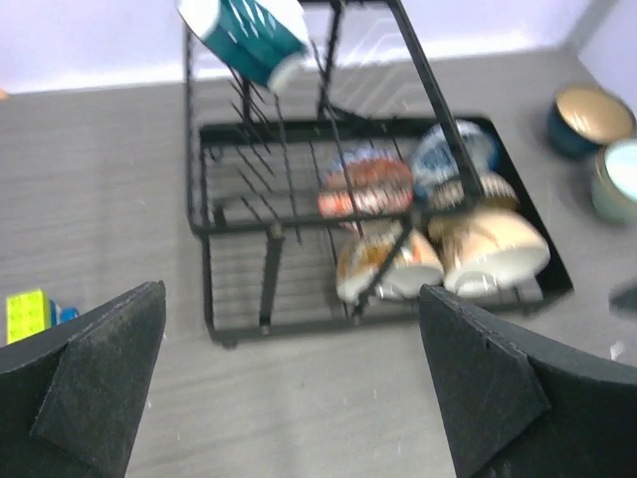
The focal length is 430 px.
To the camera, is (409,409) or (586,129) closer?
(409,409)

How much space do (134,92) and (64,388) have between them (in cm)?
66.9

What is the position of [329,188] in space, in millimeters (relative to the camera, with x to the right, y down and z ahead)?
(13, -60, 515)

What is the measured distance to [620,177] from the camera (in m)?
0.592

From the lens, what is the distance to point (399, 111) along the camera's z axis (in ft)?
2.324

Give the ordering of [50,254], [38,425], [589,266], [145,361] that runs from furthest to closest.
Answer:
[589,266] > [50,254] > [145,361] > [38,425]

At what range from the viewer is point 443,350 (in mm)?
126

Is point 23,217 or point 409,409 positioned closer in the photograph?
point 409,409

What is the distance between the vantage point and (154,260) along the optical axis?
51.4 centimetres

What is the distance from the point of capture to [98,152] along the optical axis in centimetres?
58.5

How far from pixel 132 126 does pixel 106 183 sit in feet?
0.348

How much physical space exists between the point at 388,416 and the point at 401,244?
231 mm

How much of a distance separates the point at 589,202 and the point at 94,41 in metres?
0.771

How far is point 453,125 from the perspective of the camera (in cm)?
33.6

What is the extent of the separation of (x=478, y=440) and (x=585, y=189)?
2.262 feet

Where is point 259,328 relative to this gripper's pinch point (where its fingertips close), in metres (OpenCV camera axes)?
(-0.050, 0.070, 0.276)

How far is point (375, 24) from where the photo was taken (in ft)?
2.362

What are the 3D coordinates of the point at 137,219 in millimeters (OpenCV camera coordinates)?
(-232, -25, 540)

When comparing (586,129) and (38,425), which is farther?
(586,129)

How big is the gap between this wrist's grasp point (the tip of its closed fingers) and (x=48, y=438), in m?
0.085

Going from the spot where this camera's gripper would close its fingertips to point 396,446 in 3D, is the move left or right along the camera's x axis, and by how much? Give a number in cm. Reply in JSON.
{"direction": "right", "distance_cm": 9.0}

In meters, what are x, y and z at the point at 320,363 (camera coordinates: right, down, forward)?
(0.002, 0.139, 0.479)

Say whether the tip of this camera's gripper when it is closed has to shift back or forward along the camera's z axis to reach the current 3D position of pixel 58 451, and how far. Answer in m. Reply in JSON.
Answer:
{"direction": "back", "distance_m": 0.069}

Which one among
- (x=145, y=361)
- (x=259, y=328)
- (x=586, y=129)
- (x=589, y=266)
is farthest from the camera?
(x=586, y=129)

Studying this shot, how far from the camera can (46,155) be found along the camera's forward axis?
571 millimetres

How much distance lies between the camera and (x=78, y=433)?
87 mm

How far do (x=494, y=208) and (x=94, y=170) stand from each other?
0.511m
